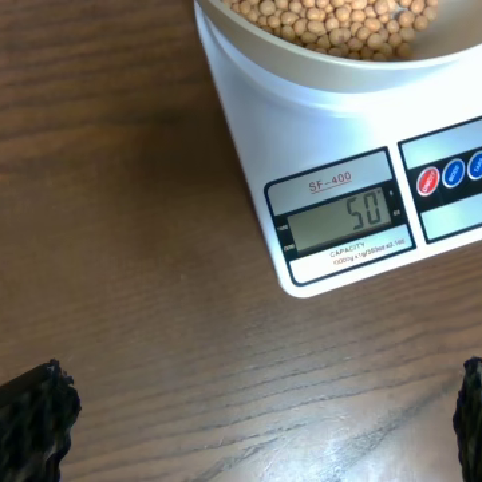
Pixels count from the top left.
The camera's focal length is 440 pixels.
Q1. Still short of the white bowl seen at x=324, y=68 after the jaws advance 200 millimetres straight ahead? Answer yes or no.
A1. no

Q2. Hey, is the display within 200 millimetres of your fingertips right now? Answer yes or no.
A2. yes

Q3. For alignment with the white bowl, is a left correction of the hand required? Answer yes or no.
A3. no

